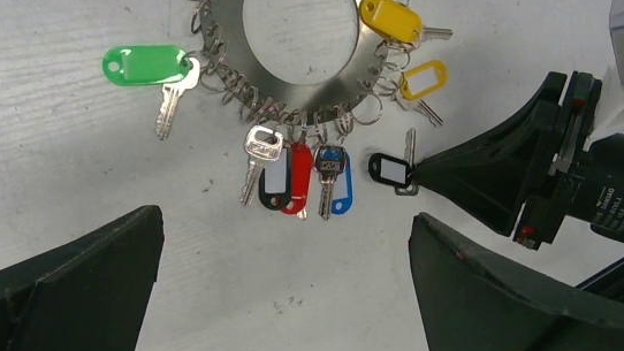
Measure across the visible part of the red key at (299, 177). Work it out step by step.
Actual size ≈ 4.8 cm
Endpoints: (294, 214), (304, 144)
Apparent size = √((304 − 294)² + (214 − 144)²) = 71 px
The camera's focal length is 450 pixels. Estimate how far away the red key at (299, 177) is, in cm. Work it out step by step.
Depth = focal length × actual size ÷ apparent size = 450 × 4.8 ÷ 71 = 30.4 cm
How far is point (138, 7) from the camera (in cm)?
25.9
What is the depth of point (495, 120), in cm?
39.0
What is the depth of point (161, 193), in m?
0.28
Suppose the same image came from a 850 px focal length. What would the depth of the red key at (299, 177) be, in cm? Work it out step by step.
Depth = focal length × actual size ÷ apparent size = 850 × 4.8 ÷ 71 = 57.5 cm
